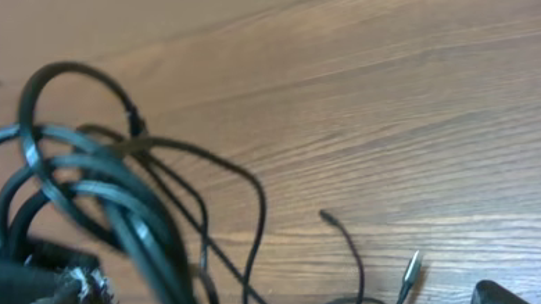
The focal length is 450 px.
What is the distance between the camera and the spot at pixel (139,193)?
Answer:
12.7 centimetres
What is the distance between the camera and the spot at pixel (505,27)?
Answer:
51.8 centimetres
What is the distance between the camera and the spot at pixel (283,199)?
Answer:
54.5 centimetres
What is the distance between the camera and the spot at pixel (203,195)?
Answer:
60.3 centimetres
